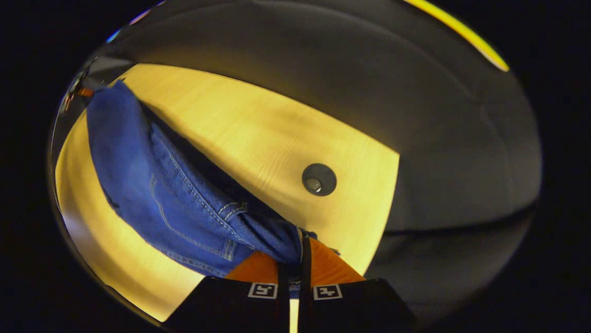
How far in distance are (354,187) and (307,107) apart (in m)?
0.222

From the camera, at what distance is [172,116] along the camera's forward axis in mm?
292

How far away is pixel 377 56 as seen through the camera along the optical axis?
0.503ft

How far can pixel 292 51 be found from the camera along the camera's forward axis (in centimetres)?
20.4

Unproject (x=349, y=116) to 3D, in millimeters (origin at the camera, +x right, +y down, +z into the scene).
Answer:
(115, -121, 327)

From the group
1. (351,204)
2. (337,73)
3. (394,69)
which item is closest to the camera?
(394,69)

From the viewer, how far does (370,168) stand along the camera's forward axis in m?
0.333

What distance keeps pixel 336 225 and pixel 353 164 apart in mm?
141

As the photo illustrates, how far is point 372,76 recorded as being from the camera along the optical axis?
7.56 inches

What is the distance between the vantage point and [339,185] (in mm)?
299

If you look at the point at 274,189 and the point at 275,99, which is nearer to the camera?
the point at 274,189

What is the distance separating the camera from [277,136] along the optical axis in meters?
0.318

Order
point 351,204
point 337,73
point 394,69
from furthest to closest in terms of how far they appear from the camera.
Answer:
1. point 351,204
2. point 337,73
3. point 394,69

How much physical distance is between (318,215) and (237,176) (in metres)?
0.156

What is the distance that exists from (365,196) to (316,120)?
206 millimetres

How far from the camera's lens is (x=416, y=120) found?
22.4 cm

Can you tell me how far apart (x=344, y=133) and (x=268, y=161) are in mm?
183

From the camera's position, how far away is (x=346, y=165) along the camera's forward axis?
12.71 inches

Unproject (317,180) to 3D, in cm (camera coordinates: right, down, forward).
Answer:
(3.9, 2.9, 29.3)

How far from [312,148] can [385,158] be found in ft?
0.600

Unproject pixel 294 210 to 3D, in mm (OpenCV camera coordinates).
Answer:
(-1, 81, 262)

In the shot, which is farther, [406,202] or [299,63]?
[406,202]

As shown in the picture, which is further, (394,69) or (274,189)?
(274,189)
